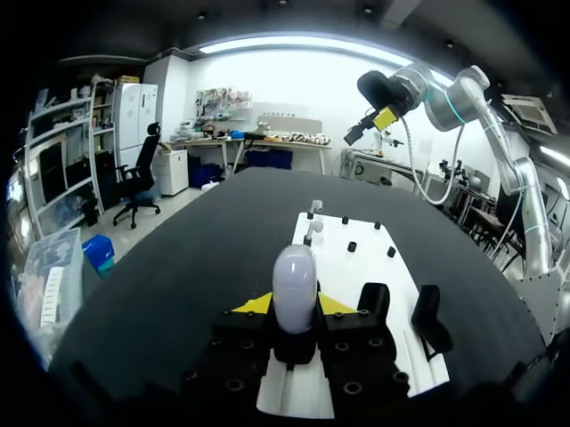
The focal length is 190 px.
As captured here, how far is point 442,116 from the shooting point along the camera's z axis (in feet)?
0.987

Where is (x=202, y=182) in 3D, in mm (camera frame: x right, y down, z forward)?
(-1444, -621, 2536)

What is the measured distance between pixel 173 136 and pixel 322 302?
12.129 ft

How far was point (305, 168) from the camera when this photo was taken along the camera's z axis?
2976mm

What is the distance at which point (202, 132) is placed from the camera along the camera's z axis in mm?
2601

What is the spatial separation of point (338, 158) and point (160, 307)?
3.078m

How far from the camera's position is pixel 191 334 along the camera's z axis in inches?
4.80

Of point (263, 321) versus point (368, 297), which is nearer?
point (263, 321)

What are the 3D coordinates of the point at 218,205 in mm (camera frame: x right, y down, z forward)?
(-157, -35, 346)

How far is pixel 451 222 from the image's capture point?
428 millimetres

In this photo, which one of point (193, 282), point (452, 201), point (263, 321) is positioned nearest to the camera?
point (263, 321)

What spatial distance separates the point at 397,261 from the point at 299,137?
2688mm

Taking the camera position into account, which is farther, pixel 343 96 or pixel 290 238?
pixel 343 96

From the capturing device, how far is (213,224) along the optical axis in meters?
0.283

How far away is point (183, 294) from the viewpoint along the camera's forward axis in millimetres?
156

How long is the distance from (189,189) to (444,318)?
3099 millimetres

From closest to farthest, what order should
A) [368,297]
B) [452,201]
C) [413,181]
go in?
[368,297] → [413,181] → [452,201]

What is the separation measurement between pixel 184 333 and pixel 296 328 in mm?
109

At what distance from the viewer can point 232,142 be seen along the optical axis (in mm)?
2653

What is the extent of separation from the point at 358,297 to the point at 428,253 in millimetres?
198

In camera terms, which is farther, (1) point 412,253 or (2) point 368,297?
(1) point 412,253

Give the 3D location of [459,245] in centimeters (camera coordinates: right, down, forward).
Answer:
(36.6, 4.8, 30.9)

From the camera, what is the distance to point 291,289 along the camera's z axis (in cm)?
8.7
